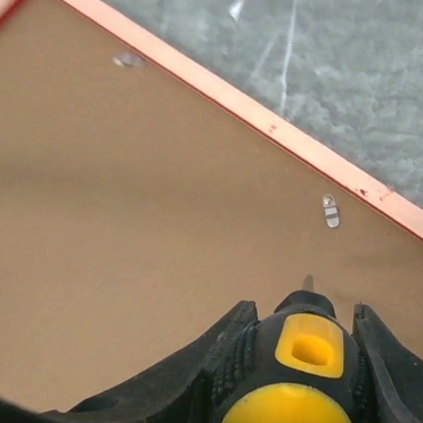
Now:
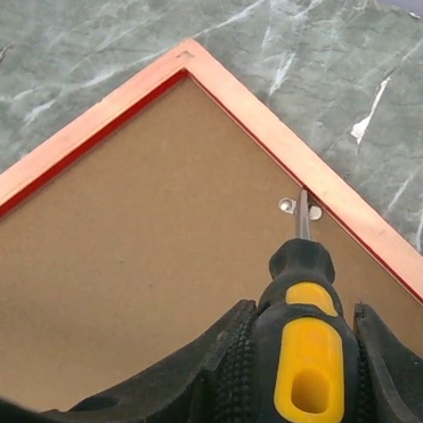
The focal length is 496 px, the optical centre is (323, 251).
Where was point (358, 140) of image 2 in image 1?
[235, 19]
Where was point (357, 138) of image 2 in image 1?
[234, 17]
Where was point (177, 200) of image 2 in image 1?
[108, 79]
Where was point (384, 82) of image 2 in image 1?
out of view
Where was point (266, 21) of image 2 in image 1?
out of view
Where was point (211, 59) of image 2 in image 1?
out of view
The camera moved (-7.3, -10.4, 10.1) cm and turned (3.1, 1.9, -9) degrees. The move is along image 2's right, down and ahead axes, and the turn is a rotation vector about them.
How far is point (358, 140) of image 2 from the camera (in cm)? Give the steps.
Same point in image 1: (235, 19)
Lens distortion: small
Corrected for the turn = (235, 19) rotated by (-3.1, -1.9, 9) degrees = (255, 38)
Parallax in x = 255 - 358 = -103 px
Pixels from centre = 255 - 323 = -68 px
Depth = (focal length · move right - pixels from centre · move ahead) / parallax = (496 · (-7.3) - (-68) · 10.1) / (-103) = (-3620.8 - (-686.8)) / (-103) = -2934 / (-103) = 28.5 cm
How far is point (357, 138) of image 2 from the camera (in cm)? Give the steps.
Same point in image 1: (234, 17)
Lens distortion: small
Corrected for the turn = (234, 17) rotated by (-3.1, -1.9, 9) degrees = (254, 36)
Parallax in x = 254 - 357 = -103 px
Pixels from centre = 254 - 323 = -69 px
Depth = (focal length · move right - pixels from centre · move ahead) / parallax = (496 · (-7.3) - (-69) · 10.1) / (-103) = (-3620.8 - (-696.9)) / (-103) = -2923.9 / (-103) = 28.4 cm
